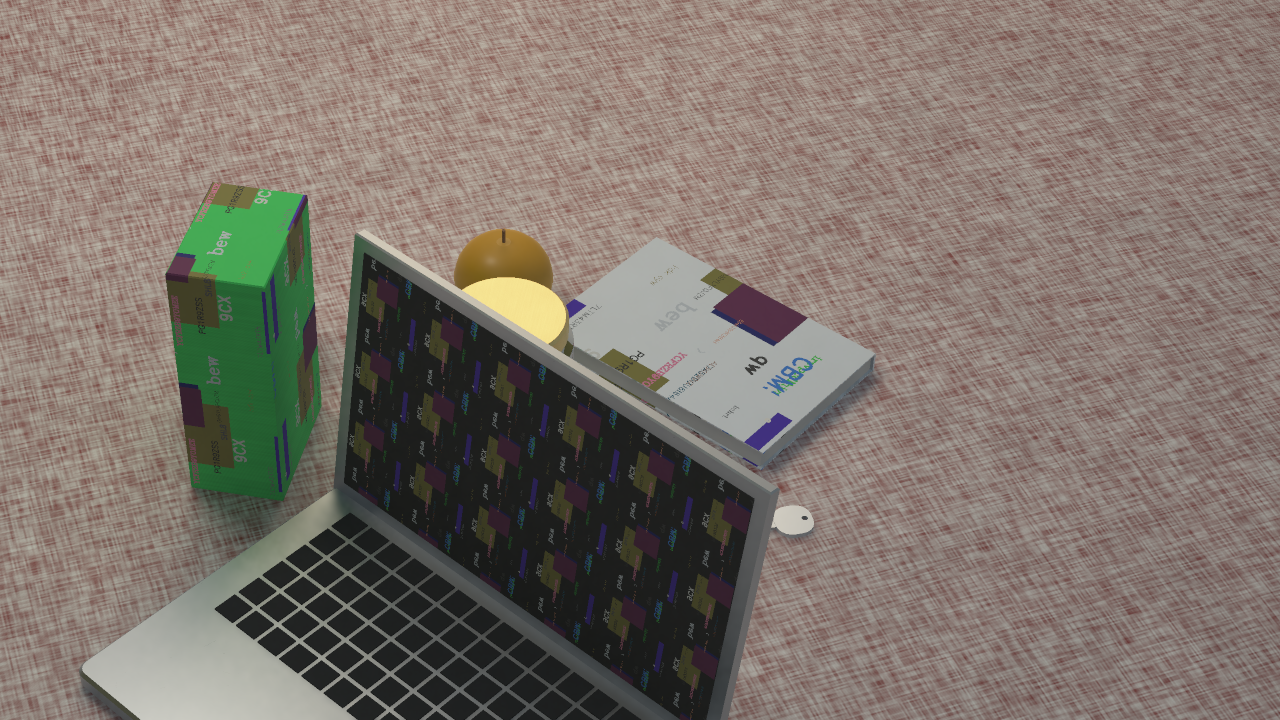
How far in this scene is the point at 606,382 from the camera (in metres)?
1.254

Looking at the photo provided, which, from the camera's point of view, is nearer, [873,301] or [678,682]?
[678,682]

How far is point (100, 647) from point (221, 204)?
0.905 feet

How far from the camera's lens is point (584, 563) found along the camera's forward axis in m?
1.314

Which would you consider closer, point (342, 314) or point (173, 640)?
point (173, 640)

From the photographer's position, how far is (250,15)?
1.866 meters

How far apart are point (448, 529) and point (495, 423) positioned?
99mm

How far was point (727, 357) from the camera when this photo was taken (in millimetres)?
1552

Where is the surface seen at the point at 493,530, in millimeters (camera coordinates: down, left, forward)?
(101, 87, 1358)

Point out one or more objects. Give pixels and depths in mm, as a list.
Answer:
- book [713,352]: 1556 mm

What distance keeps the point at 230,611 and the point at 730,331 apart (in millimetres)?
407

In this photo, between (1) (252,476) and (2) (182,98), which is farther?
(2) (182,98)

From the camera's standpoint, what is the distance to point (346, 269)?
5.346 ft

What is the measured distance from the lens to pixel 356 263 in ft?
4.433

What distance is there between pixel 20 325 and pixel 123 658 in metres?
0.330

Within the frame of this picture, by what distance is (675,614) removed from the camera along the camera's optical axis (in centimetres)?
127.8

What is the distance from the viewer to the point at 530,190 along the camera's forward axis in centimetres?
170.7

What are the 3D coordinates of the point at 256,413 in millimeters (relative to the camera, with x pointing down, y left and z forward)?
(33, 236, 1406)
